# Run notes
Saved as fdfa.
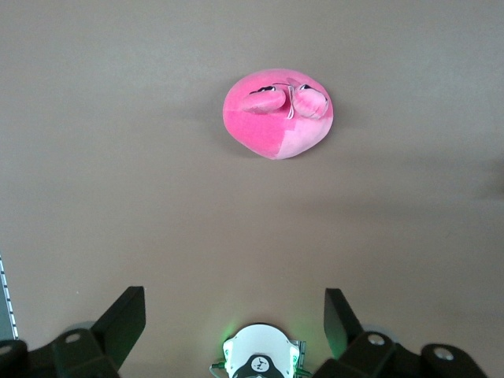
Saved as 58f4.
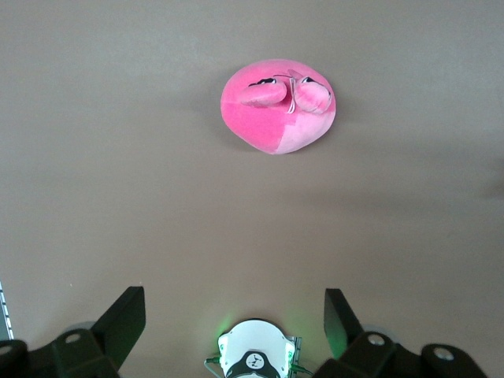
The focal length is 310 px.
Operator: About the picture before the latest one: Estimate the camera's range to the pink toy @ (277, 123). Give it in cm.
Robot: about 44.9 cm
